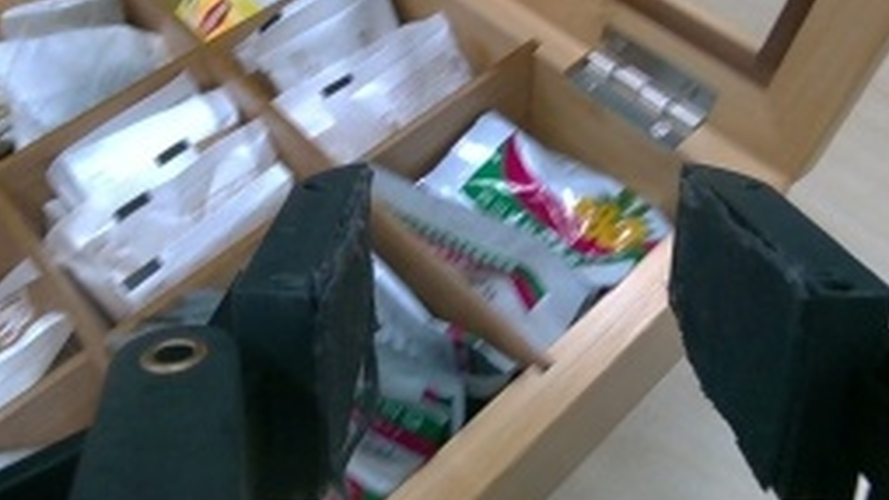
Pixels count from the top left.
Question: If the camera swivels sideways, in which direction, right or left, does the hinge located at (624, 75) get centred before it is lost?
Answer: Right.

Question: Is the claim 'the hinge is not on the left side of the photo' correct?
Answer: Yes.

